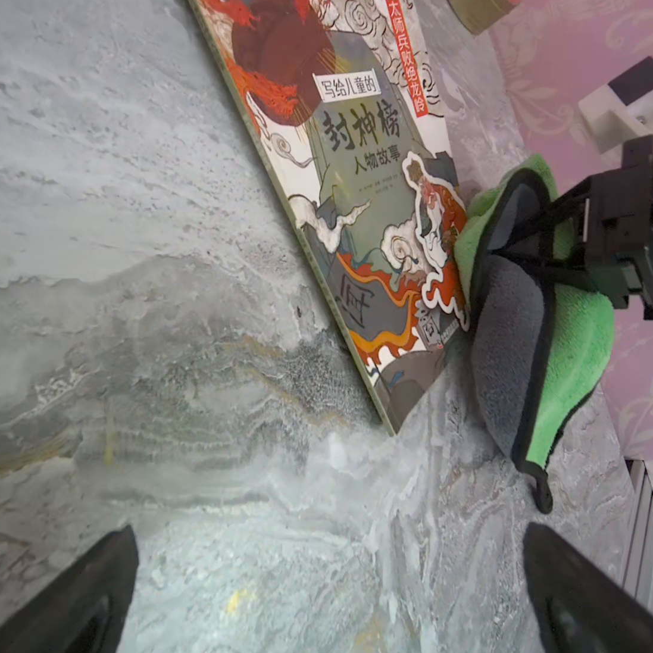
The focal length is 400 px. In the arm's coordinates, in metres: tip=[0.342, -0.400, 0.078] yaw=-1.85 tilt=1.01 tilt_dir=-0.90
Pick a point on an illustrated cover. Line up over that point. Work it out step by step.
Illustrated cover: at (316, 41)
Where the gripper would land: (207, 515)
Gap right in the image ≈ 0.040 m
Gap up in the image ≈ 0.226 m
Image right, in the arm's axes = (cos(yaw), sin(yaw)) = (cos(-1.85), sin(-1.85)) = (-0.276, -0.961)
Image up, in the arm's axes = (-sin(yaw), cos(yaw)) = (0.961, -0.276)
Move = gap right · image right + gap up · image up = 0.040 · (-0.276, -0.961) + 0.226 · (0.961, -0.276) = (0.206, -0.101) m
Target = tip + move = (0.342, -0.400) + (0.206, -0.101) = (0.548, -0.501) m
Length of the move = √(0.206² + (-0.101)²) = 0.229 m
Lined up before moving (within 0.02 m)? 0.229 ≥ 0.02, so no
